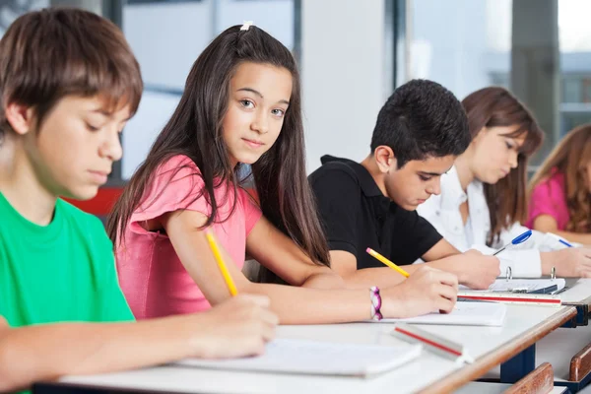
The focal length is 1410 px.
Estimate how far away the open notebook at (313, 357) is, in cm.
171.3
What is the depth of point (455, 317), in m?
2.06
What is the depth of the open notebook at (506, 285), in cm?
255.1
